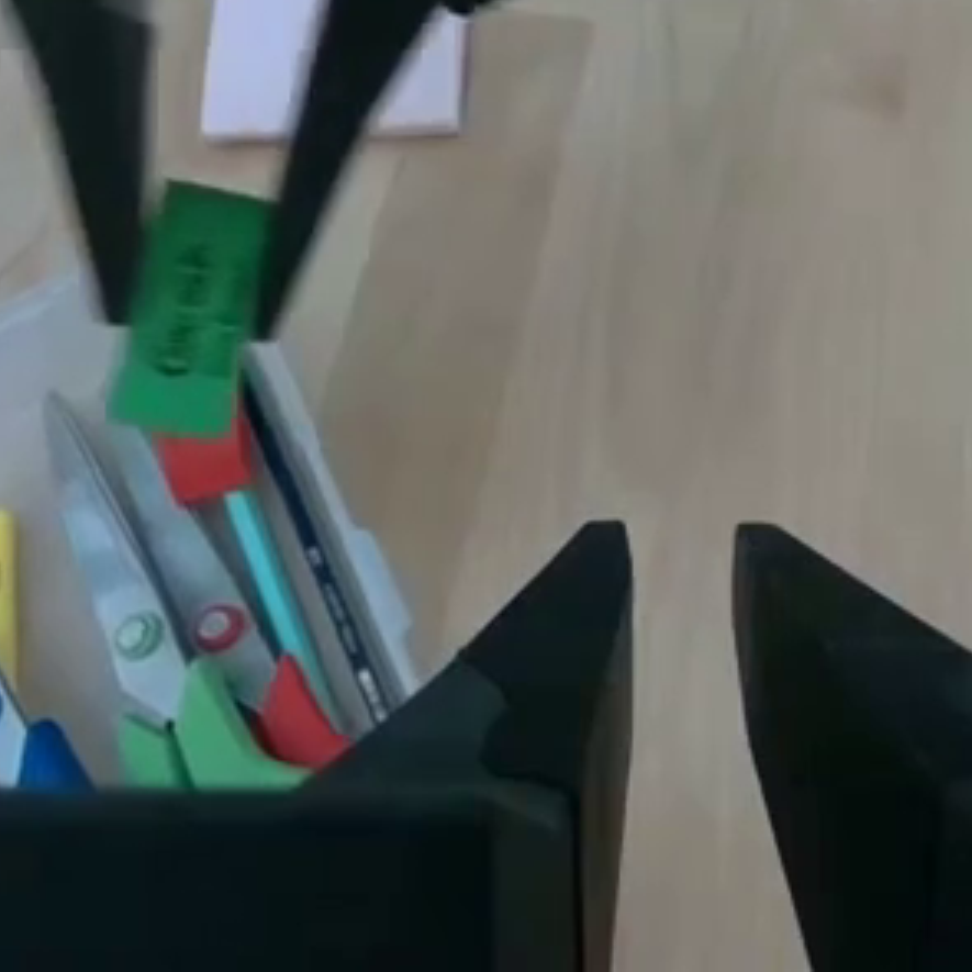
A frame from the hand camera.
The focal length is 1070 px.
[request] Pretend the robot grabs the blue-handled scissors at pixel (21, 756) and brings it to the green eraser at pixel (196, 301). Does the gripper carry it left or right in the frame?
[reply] Right.
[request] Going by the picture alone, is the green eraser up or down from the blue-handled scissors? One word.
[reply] Up.
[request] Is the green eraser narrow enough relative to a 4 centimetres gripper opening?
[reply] Yes.
